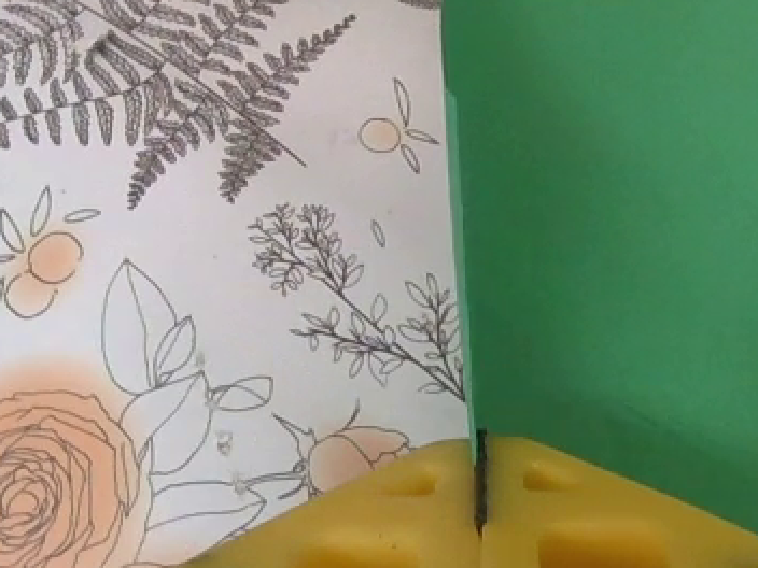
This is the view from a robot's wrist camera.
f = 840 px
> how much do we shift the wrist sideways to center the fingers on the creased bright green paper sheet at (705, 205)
The arm's lateral step to align the jaws with the creased bright green paper sheet at (705, 205) is 4 cm to the right.
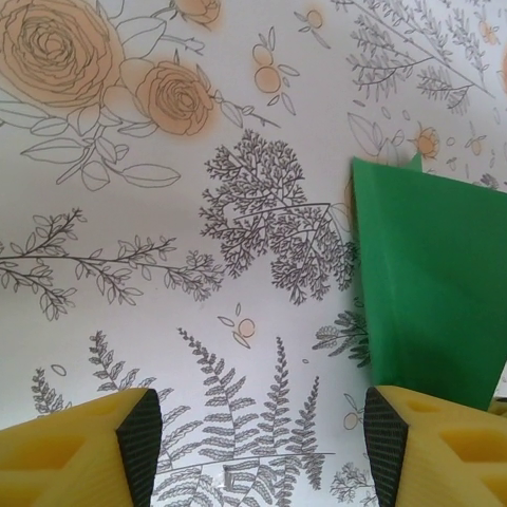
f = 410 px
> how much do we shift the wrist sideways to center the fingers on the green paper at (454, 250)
The arm's lateral step to align the jaws with the green paper at (454, 250) is 9 cm to the right.
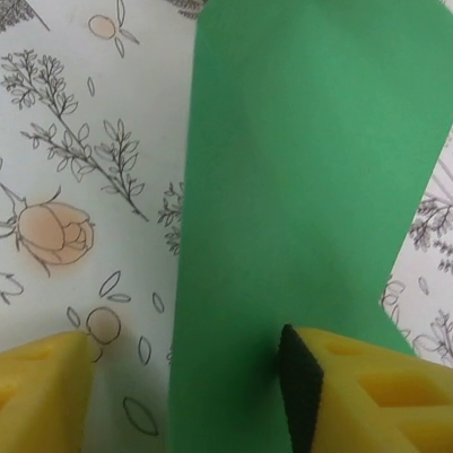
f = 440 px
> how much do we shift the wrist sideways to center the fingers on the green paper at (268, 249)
The arm's lateral step to align the jaws with the green paper at (268, 249) is 2 cm to the right.
